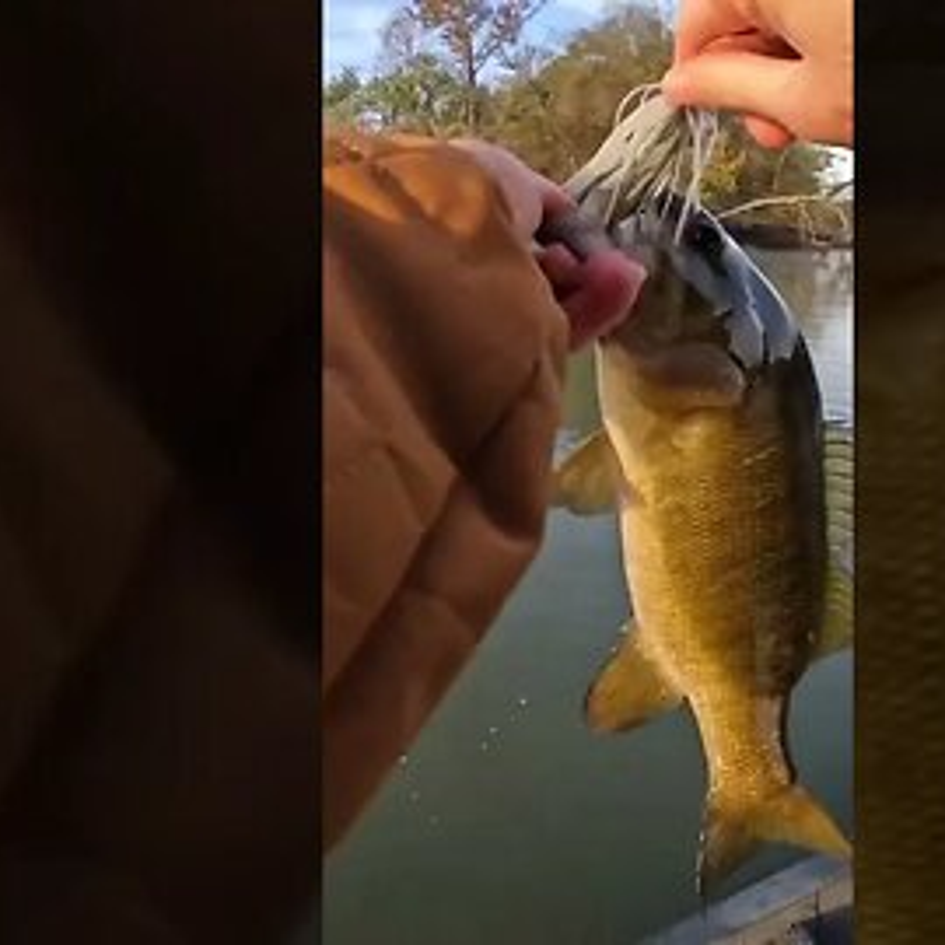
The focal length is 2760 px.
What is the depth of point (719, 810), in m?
1.533
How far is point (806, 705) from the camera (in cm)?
156.4
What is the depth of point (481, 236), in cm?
149.9
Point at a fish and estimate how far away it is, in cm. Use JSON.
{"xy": [715, 526], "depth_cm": 160.1}
